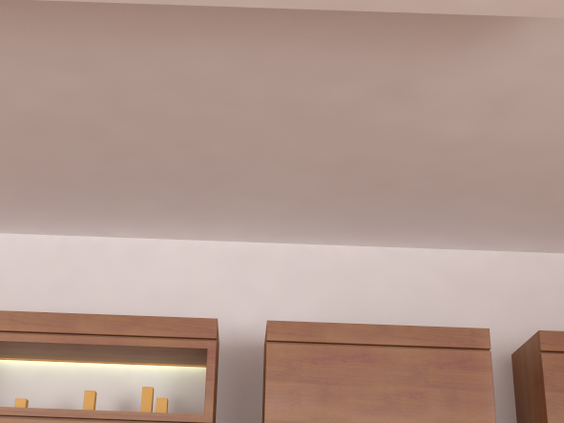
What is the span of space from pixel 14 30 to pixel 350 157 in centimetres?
129

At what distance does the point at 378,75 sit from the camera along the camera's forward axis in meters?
2.72

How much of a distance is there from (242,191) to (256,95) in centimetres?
71

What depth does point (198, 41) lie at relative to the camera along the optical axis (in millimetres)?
2571

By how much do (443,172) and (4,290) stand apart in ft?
6.59

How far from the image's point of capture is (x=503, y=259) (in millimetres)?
3977

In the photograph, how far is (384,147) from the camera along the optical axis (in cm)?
313

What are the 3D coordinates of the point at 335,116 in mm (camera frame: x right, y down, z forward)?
(182, -322, 2948)

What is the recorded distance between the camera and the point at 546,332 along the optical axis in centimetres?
345

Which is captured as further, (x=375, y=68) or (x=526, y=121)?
(x=526, y=121)

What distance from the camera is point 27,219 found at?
3.76 m

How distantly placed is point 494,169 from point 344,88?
2.66ft

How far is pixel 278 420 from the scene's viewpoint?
10.6 feet

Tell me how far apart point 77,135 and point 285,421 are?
1339 mm

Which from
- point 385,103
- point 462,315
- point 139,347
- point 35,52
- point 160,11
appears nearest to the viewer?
point 160,11

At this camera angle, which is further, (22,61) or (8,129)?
(8,129)

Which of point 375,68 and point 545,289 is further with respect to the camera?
point 545,289

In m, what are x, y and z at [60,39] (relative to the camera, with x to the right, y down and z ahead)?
(-0.67, -0.52, 2.57)

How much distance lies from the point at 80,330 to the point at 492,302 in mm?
1850

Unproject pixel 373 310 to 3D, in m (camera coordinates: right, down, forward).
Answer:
(0.41, 0.45, 3.84)

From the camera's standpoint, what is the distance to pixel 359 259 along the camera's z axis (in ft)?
12.9

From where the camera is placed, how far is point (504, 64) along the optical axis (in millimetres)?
2664

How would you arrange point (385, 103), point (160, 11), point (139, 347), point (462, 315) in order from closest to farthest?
point (160, 11), point (385, 103), point (139, 347), point (462, 315)
